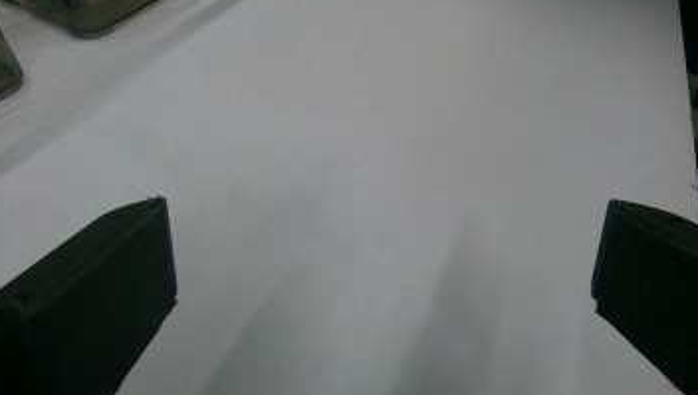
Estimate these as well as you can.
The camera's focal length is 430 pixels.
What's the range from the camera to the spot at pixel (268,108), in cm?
about 17.8 cm

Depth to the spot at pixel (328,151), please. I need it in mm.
about 168 mm

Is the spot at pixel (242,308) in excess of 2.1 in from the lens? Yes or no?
yes

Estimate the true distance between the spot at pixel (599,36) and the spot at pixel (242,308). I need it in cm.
about 26.0 cm

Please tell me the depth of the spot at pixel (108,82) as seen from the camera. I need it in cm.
about 17.4 cm

